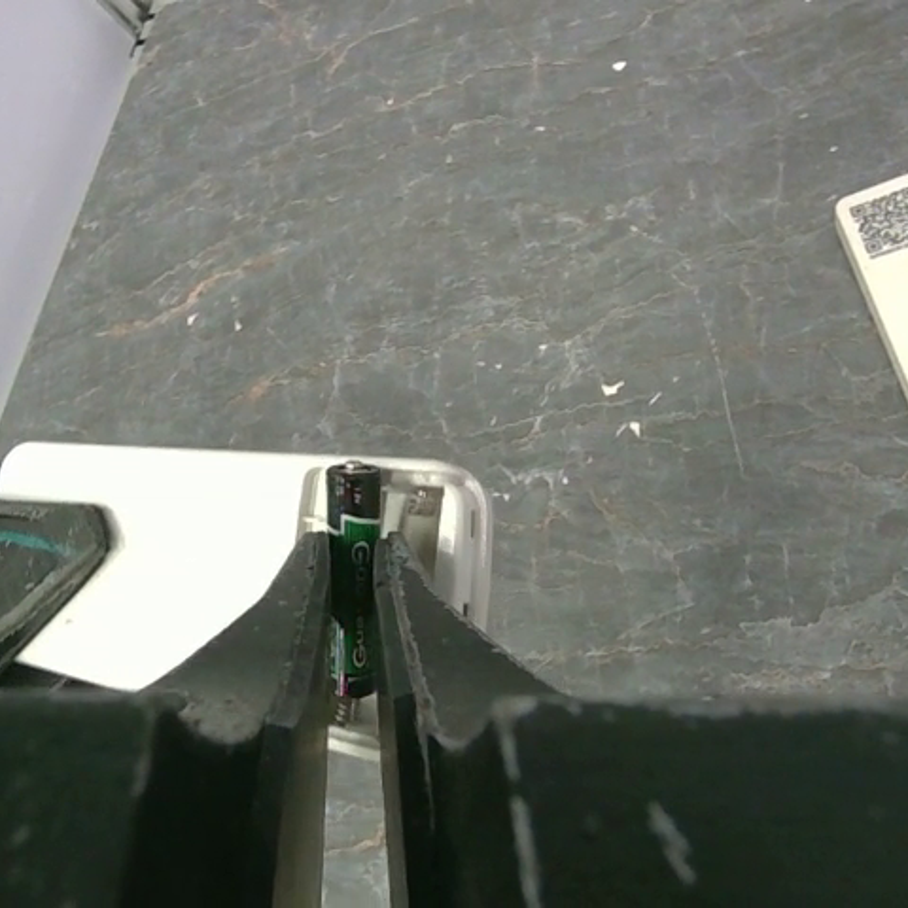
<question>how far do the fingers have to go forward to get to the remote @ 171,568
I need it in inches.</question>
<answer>0.3 in</answer>
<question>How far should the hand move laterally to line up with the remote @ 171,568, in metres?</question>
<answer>left 0.038 m</answer>
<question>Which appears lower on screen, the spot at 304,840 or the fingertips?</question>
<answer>the spot at 304,840</answer>
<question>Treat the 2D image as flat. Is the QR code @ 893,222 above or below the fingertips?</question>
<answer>above</answer>
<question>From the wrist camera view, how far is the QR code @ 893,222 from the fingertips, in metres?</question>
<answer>0.325 m</answer>
